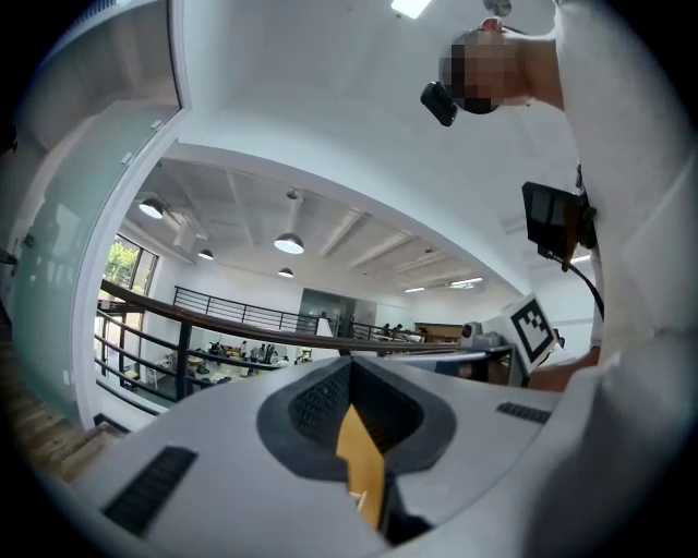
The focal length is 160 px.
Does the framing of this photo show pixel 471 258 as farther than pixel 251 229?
No

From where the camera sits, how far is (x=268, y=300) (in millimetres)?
5935

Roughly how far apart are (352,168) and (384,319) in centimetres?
651.9

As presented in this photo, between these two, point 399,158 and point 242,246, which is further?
point 242,246

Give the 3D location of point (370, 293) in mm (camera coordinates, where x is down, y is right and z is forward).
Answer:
(672, 903, 7013)

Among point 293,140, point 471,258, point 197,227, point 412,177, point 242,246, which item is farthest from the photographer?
point 242,246

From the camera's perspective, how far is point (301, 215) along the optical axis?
13.806 ft

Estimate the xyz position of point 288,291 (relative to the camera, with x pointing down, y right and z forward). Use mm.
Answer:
(529, -2380, 6245)

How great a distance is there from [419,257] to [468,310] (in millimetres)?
2761

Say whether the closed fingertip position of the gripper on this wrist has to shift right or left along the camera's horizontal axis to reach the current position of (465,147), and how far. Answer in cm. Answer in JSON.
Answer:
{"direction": "right", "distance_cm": 175.9}

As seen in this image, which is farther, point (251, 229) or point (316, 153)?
point (251, 229)

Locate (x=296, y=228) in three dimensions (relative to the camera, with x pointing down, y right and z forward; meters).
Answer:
(-1.539, -1.636, 4.847)

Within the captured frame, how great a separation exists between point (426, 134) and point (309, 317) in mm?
6320

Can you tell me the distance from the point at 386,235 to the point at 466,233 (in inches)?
115.06

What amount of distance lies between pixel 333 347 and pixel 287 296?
5652mm

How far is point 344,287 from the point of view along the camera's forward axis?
22.054 ft

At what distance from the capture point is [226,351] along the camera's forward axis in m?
6.165

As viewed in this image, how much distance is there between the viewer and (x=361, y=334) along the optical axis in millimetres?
6632

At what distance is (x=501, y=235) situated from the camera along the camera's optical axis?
272.3cm

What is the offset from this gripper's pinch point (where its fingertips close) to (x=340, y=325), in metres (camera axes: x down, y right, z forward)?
(1.879, -0.350, 6.469)

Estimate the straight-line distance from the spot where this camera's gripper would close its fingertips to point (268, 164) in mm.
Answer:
1424

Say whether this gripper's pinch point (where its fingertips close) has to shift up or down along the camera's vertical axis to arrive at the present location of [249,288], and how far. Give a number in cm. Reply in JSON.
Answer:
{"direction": "down", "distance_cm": 33.5}

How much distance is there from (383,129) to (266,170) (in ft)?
5.482

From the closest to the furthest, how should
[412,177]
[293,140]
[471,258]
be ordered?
[293,140]
[412,177]
[471,258]

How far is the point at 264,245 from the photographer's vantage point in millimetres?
5921

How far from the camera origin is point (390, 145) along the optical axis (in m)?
1.662

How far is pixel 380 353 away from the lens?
1.172 meters
